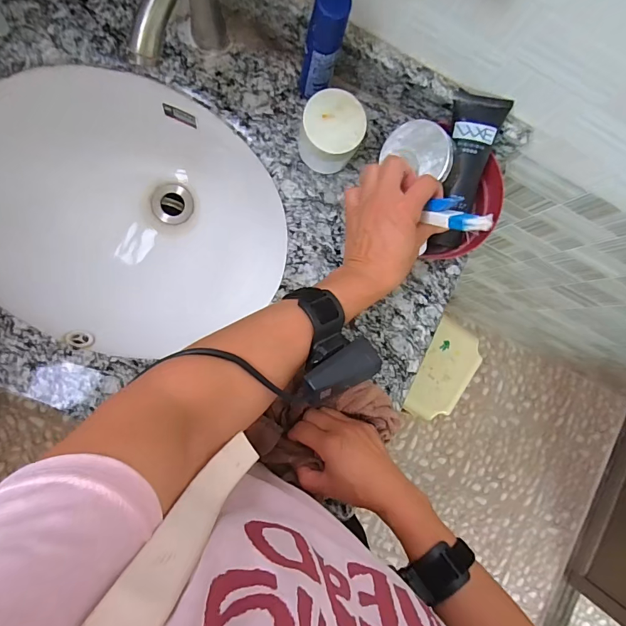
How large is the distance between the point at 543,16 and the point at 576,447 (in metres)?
1.579

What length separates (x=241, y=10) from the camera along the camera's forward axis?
44.5 cm

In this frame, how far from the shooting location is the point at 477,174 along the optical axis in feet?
1.455

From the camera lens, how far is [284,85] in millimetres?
469

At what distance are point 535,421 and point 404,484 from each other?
1.301 m

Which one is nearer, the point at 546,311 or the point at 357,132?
the point at 357,132

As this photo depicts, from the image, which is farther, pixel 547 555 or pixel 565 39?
pixel 547 555

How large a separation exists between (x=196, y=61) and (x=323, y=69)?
0.154m

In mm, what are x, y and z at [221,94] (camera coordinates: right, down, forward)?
(-105, -248, 460)

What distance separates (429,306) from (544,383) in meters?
1.232

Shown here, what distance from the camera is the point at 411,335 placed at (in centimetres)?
48.4

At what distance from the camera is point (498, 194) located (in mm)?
460

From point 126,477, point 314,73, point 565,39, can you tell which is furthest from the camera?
point 314,73

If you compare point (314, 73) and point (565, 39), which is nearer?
point (565, 39)

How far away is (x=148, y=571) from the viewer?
164mm

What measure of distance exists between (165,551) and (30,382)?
340mm

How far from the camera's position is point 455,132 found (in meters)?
0.431

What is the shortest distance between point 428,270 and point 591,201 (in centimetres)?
23.7

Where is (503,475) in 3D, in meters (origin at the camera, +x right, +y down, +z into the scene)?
(0.689, 0.589, 1.406)

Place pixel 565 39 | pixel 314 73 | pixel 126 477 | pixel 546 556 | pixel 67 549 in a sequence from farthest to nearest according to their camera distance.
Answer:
pixel 546 556, pixel 314 73, pixel 565 39, pixel 126 477, pixel 67 549

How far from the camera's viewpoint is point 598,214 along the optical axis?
534 mm

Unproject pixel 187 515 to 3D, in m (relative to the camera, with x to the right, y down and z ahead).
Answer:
(-0.069, 0.112, 0.213)

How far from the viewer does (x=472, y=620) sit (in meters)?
0.323
